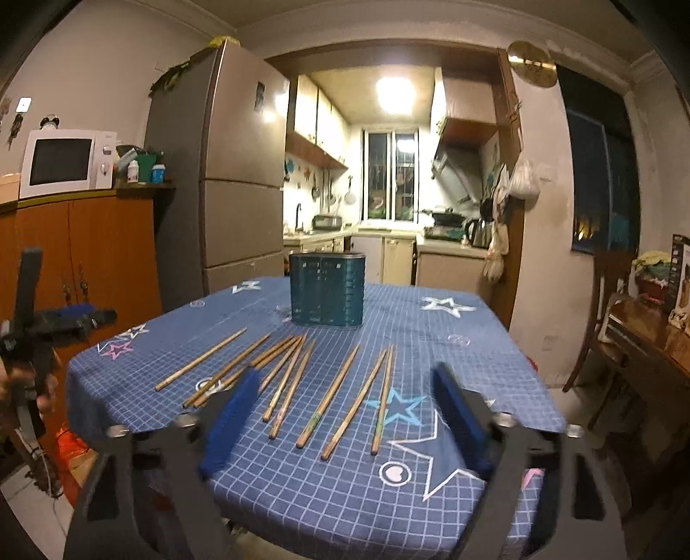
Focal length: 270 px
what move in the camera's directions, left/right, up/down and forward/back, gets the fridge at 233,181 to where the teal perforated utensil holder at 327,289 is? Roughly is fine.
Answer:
right 43 cm, down 46 cm, back 48 cm
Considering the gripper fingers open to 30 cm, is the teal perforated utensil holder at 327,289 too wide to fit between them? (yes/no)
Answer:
no
